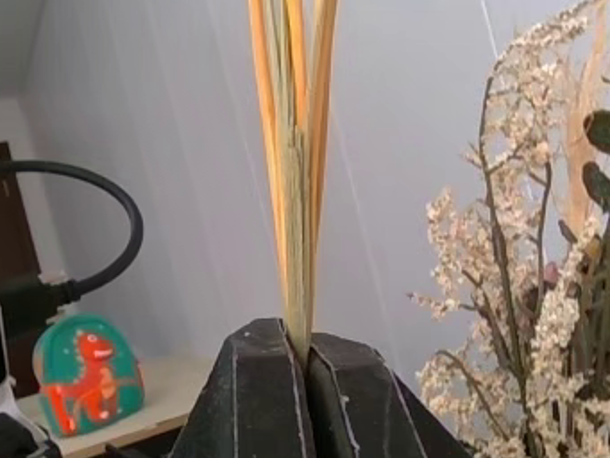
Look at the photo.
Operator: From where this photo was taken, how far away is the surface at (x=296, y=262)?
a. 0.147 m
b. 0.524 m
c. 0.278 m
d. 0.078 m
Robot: d.
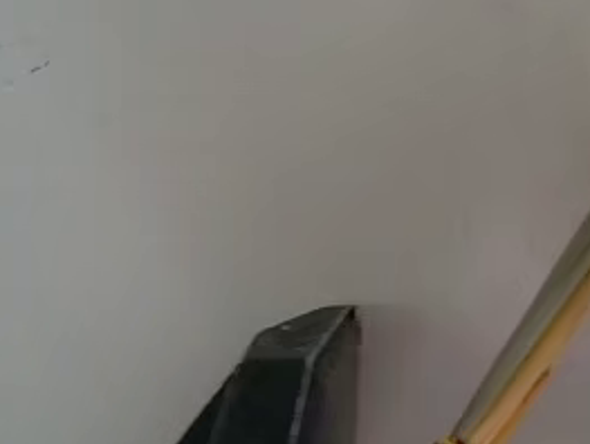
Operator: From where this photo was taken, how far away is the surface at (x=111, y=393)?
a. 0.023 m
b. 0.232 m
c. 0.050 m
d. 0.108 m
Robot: d.
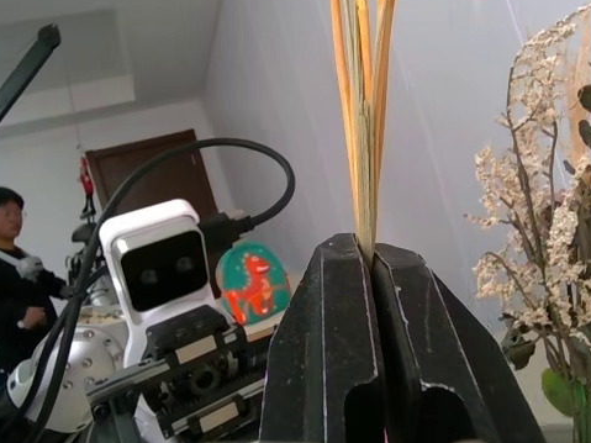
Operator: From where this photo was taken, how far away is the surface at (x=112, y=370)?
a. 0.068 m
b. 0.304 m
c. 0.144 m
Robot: b.
